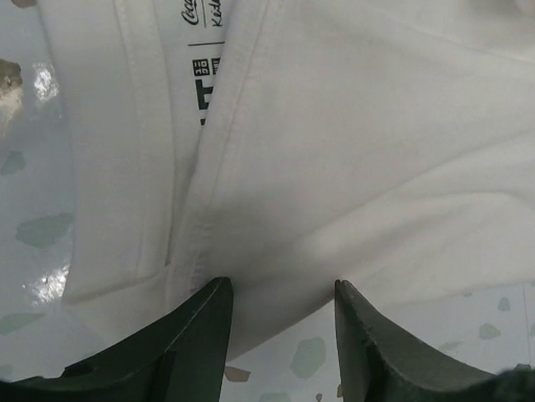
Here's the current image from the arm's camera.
Input: Assuming the hem at [282, 285] stays put, should the neck label at [203, 29] be carried down or up in the picture to reach it?
Output: down
Input: Looking at this shot, is the neck label at [203, 29] on the right side of the fingertips? Return a boolean.
Output: false
